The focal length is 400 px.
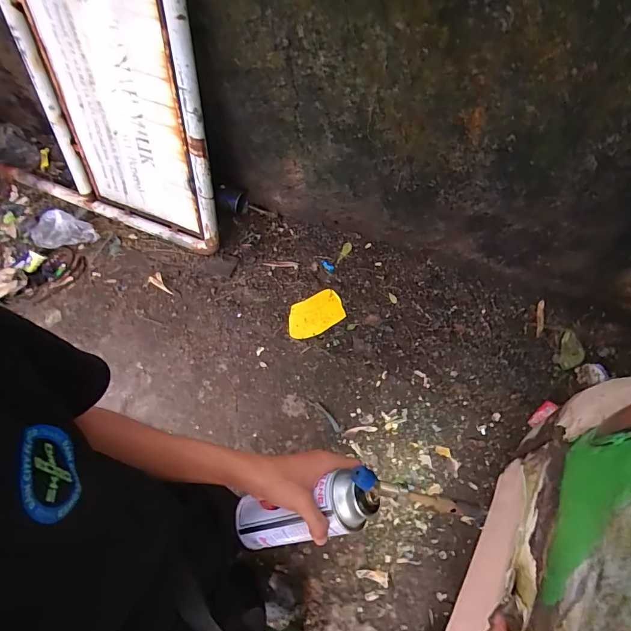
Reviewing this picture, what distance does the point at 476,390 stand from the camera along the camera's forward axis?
1.316m

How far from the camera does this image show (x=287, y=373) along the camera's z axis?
54.00 inches

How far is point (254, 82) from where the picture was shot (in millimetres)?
1162

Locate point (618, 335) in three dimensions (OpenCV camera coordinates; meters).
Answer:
(1.050, 0.070, 1.389)

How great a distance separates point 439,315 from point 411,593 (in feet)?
2.804

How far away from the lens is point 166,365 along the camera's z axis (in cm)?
142.1

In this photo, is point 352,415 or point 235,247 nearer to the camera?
point 352,415

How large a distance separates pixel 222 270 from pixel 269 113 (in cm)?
60.7

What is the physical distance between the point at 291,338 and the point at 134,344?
57.1cm

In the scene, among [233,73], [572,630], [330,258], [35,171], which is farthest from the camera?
[35,171]

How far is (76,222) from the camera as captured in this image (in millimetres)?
1632

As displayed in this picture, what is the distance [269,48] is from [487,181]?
700mm

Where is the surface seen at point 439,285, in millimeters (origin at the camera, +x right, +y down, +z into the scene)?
(456, -111, 1470)

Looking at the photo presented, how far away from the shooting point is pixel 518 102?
0.936 m

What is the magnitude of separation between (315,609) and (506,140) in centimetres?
136.6

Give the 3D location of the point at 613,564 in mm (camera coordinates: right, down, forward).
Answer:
(245, 204, 328)

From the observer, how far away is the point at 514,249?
4.300 feet

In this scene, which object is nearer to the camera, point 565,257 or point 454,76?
point 454,76

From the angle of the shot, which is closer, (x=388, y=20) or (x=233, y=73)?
(x=388, y=20)

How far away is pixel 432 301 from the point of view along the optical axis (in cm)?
145.8

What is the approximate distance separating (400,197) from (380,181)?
3.35 inches

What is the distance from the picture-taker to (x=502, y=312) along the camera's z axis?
4.692 ft

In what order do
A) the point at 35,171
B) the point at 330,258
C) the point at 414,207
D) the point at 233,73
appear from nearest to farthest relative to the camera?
the point at 233,73 → the point at 414,207 → the point at 330,258 → the point at 35,171
